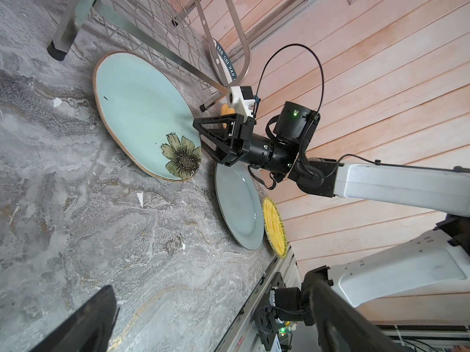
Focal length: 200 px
The sideways and vertical offset from the gripper's axis to the pale green plate at (x=145, y=113) is 107mm to the left and 36mm up.
The gap between the jaw tips and the grey-blue plate at (x=237, y=193) is about 400mm.
The axial distance from the jaws to the pale green plate at (x=145, y=113) is 259mm.
